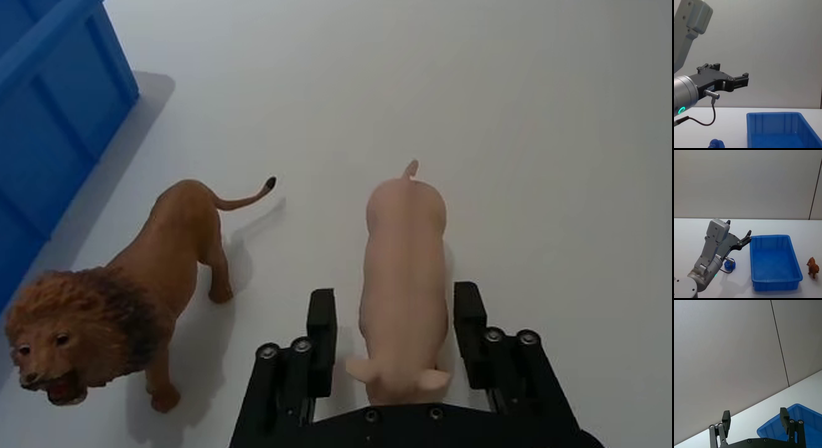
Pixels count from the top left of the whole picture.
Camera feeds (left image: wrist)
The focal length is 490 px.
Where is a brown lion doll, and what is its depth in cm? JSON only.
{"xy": [124, 310], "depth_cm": 13.2}
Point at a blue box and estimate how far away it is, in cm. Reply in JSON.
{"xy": [49, 44], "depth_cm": 19.9}
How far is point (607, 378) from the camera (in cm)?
17.6
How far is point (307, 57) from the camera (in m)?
0.308
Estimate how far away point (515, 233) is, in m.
0.219
